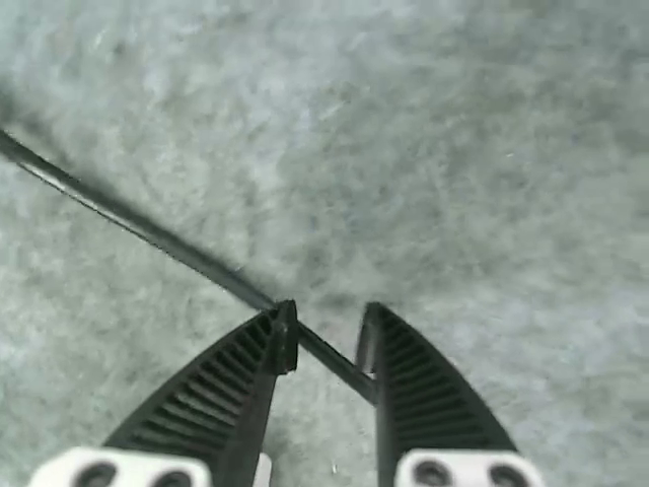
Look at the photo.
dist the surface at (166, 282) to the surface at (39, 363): 6.5 cm
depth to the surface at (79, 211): 14.6 cm
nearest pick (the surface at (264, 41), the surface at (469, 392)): the surface at (469, 392)
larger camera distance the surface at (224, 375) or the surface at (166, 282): the surface at (166, 282)
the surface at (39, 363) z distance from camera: 16.9 cm
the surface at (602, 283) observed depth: 12.7 cm
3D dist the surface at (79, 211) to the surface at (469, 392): 12.5 cm
